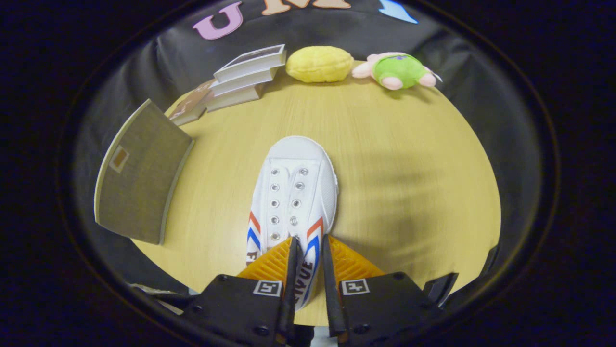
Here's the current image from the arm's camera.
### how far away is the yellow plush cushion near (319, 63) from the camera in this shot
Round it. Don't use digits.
twenty-five centimetres

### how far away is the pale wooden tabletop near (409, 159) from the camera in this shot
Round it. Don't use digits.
twenty-one centimetres

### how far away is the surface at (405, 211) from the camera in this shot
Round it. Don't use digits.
eighteen centimetres

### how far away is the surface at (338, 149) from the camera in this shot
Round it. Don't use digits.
twenty-three centimetres

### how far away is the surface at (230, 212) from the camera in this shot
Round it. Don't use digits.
twenty-one centimetres

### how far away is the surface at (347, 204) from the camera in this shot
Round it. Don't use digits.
twenty centimetres

